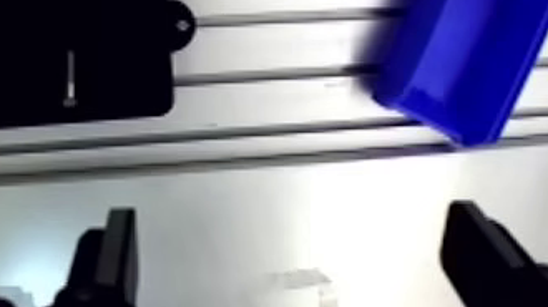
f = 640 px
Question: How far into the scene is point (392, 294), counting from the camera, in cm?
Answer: 62.8 centimeters.

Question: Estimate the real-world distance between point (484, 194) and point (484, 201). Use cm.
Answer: 0.7 centimeters.

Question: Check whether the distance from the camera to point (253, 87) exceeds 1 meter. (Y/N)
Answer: N.

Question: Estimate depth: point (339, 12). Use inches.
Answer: 21.9 inches.

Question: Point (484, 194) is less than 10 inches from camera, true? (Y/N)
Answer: N.

